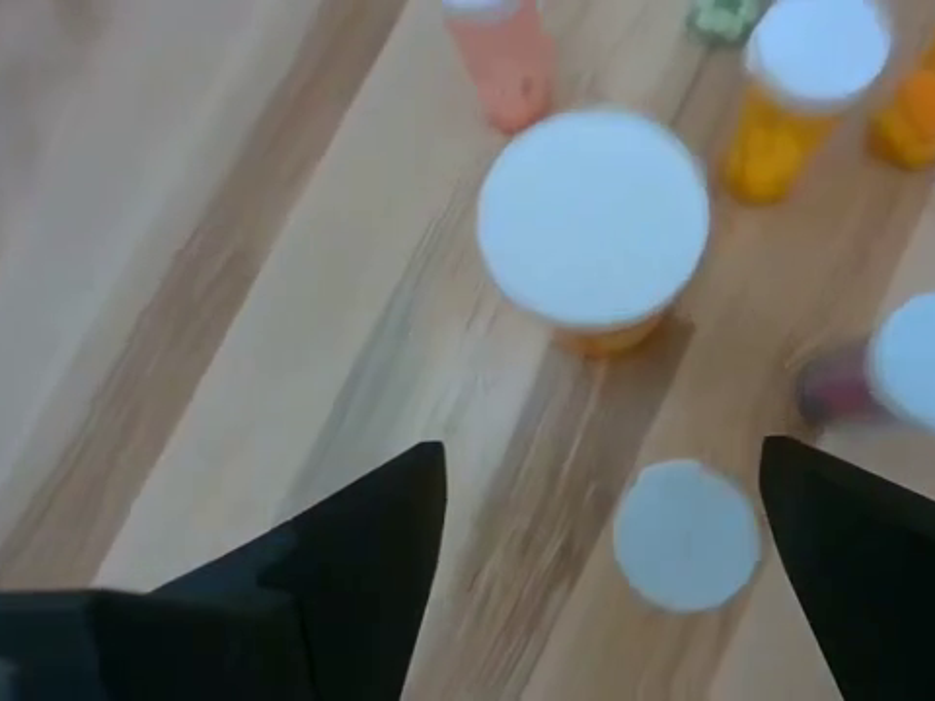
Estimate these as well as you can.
How wide do my fingers need to spread to hold the large cap near (593, 215)? Give it in cm. Tell me briefly.
Answer:
It's about 4.5 cm across.
With the gripper opened to 3.8 cm, will the small cap near (688, 536) fit between the fingers?
Answer:
yes
Range to the large cap near (593, 215)? Give it in cm. Tell me briefly.
Answer:
Somewhere near 12.3 cm.
